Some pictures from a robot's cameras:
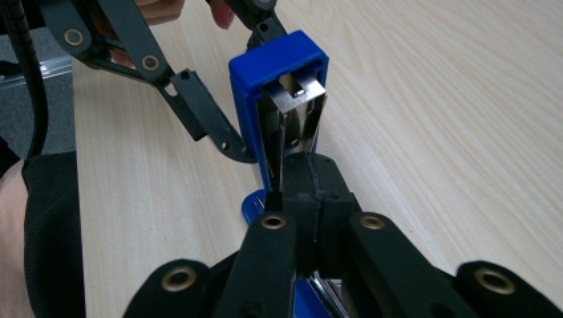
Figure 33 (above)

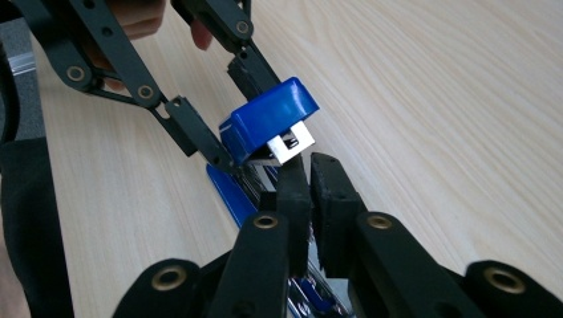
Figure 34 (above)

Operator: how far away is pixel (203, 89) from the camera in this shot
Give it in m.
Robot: 0.244
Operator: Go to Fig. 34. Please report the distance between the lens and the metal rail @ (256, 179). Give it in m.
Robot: 0.191
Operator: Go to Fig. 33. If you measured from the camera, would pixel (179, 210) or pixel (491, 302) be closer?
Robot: pixel (491, 302)
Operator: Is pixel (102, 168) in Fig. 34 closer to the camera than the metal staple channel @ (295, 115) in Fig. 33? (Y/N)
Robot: N
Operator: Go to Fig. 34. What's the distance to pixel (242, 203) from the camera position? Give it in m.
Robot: 0.187
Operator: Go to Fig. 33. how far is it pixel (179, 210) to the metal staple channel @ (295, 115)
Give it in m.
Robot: 0.141
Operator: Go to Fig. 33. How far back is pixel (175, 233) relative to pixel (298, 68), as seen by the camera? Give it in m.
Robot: 0.107
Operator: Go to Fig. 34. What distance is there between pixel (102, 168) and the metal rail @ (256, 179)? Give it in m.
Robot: 0.118
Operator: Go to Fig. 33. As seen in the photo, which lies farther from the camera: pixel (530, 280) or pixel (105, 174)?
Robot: pixel (105, 174)
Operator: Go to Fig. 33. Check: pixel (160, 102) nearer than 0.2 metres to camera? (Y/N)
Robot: N
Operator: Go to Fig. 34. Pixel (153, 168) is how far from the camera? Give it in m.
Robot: 0.212
